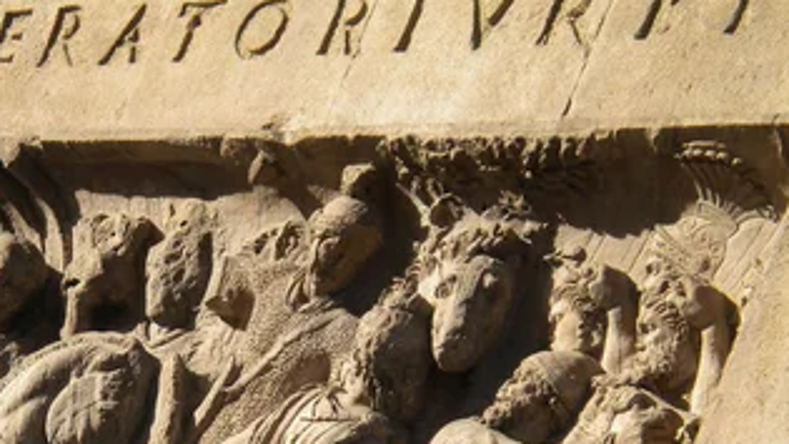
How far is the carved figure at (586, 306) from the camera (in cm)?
932.8
